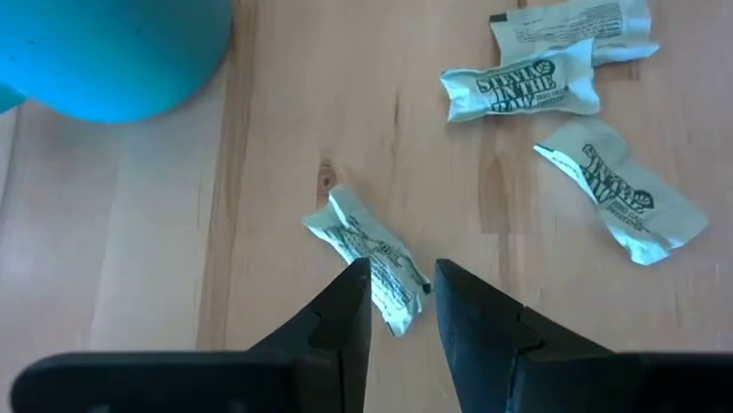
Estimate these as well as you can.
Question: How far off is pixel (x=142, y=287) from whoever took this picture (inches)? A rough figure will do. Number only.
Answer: 6

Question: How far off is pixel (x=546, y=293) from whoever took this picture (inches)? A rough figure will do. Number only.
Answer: 5

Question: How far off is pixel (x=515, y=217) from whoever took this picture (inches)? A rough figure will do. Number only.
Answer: 6

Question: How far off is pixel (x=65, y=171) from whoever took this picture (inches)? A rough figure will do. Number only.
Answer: 6

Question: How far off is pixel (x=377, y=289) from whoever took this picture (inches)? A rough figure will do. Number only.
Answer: 5

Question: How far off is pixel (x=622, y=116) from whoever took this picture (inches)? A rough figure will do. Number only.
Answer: 6

